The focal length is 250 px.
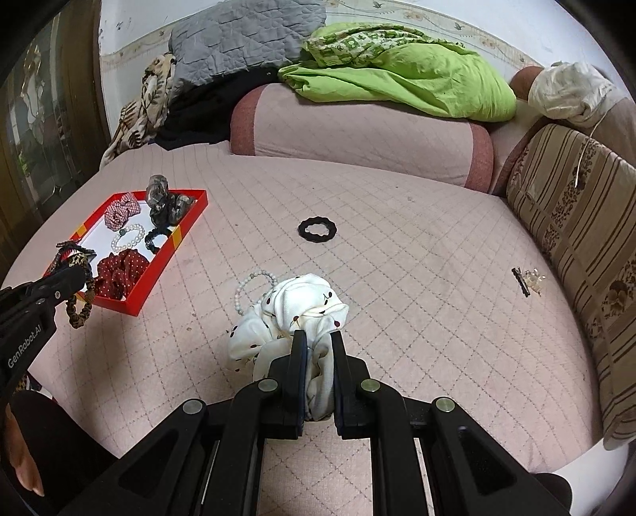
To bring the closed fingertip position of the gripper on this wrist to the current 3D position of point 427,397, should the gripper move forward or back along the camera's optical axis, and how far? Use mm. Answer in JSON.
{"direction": "forward", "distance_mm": 77}

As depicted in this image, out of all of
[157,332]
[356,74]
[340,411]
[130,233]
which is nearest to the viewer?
[340,411]

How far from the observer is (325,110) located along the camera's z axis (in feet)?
1.790

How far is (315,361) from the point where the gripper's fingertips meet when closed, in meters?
0.021

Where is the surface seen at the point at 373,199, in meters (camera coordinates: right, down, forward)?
(0.119, -0.149, 0.458)

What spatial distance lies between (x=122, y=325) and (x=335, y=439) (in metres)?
0.274

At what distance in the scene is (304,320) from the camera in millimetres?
125

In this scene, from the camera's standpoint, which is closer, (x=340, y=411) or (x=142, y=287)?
(x=340, y=411)

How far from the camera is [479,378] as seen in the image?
0.214 meters

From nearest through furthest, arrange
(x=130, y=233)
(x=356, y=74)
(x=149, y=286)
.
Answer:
(x=149, y=286) < (x=130, y=233) < (x=356, y=74)

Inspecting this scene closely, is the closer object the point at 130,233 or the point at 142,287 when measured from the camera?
the point at 142,287

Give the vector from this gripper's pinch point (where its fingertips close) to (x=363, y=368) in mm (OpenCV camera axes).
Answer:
(19, 2, -37)

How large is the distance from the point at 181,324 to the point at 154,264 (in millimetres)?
96

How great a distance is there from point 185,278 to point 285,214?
20.0 cm

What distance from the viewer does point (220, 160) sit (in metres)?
0.585

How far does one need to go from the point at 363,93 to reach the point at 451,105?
251mm

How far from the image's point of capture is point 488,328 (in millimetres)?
261

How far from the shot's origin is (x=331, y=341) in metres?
0.110

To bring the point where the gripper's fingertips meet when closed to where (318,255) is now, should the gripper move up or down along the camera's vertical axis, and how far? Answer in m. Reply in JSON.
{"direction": "up", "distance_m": 0.063}

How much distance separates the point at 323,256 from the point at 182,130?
712 millimetres

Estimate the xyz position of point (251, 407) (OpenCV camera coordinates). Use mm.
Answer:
(-19, 42, 67)

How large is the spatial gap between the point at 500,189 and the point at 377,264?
60.6 cm

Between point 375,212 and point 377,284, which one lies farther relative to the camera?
point 375,212

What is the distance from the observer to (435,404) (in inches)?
2.57

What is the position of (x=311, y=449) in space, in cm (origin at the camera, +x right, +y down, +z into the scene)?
(-0.2, 15.4, 17.3)

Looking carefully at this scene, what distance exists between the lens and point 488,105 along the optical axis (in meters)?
0.438

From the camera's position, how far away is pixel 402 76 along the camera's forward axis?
0.471 m
